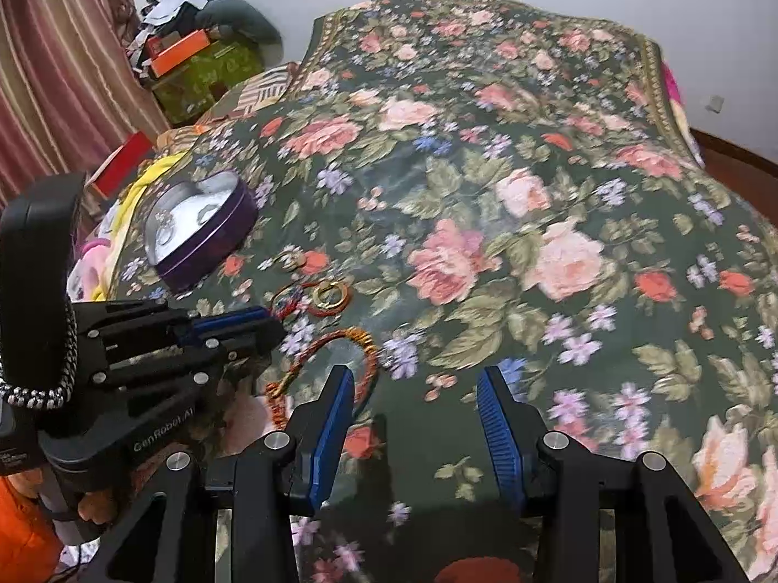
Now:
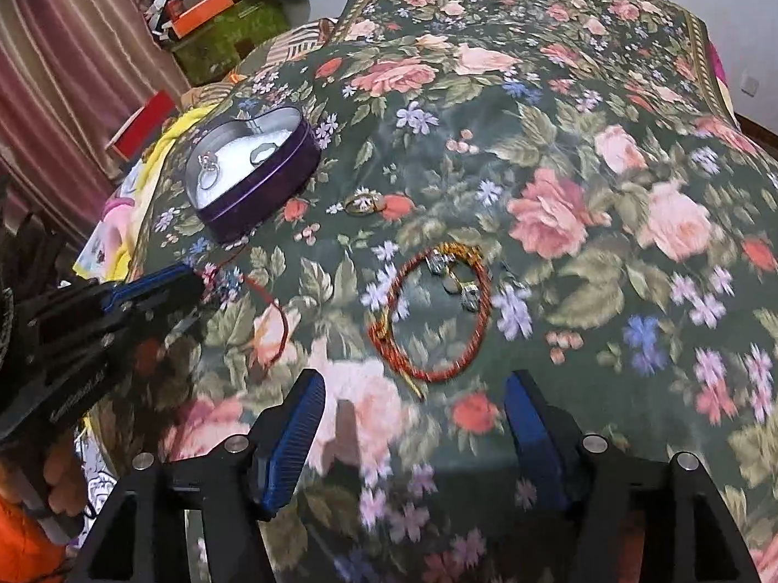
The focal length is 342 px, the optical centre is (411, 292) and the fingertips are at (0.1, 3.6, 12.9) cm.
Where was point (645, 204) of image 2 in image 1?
[537, 246]
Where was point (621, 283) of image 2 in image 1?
[500, 326]
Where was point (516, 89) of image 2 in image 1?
[425, 143]
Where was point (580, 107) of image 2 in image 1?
[487, 154]
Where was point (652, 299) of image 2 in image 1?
[524, 341]
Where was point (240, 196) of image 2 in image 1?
[187, 254]
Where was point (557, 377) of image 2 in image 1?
[427, 415]
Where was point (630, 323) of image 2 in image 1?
[500, 364]
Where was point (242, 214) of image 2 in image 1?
[190, 269]
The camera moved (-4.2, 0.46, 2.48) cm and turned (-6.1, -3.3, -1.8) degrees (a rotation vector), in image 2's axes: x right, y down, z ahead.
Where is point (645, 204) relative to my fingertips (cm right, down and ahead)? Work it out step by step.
Match in image 1: (537, 246)
Lens distortion: too large to triangulate
Depth by eye: about 14.0 cm
Right of the camera: about 11.9 cm
Down from the camera: about -4.5 cm
Offset = (right, down, depth) - fingertips = (11.9, -4.5, 14.0) - (0.1, 3.6, 12.9) = (11.8, -8.1, 1.1) cm
Between the fingers? no
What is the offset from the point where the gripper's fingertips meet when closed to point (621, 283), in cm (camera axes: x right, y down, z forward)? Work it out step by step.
Match in image 1: (500, 326)
Lens distortion: too large to triangulate
Depth by eye: about 12.9 cm
Right of the camera: about 9.2 cm
Down from the camera: about -0.4 cm
Offset = (right, down, depth) - fingertips = (9.2, -0.4, 12.9) - (0.1, 3.6, 12.9) = (9.1, -4.0, 0.0) cm
Between the fingers? no
